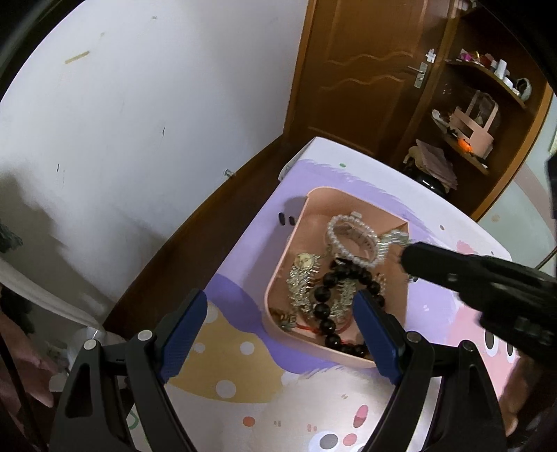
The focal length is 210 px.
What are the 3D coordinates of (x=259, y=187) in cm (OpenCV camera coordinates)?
(-11.0, -29.5, 128.7)

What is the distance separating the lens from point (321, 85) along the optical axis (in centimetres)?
119.6

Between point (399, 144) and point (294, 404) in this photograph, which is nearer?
point (294, 404)

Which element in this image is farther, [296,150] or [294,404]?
[296,150]

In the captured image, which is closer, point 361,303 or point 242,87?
point 361,303

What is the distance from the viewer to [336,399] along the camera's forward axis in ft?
0.495

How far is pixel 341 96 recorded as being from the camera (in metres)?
1.205

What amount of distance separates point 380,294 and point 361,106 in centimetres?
144.4

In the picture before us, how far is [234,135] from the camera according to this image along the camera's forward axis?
39.42 inches

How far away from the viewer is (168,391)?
133mm

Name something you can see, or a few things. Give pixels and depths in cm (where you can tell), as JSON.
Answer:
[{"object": "black bead bracelet", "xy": [322, 300]}, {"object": "pink tray", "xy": [397, 295], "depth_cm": 19.1}, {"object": "counter", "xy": [265, 393], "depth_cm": 15.0}, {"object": "pearl bracelet", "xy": [352, 243]}]

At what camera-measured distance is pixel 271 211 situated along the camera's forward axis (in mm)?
274

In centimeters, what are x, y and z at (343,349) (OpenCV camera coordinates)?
(6.0, 10.3, 16.9)

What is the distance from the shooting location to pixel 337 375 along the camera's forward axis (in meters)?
0.166

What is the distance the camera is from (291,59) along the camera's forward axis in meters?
1.039

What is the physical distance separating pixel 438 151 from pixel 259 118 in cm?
117.0

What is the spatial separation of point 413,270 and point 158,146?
0.756 metres

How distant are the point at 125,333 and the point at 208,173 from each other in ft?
2.728
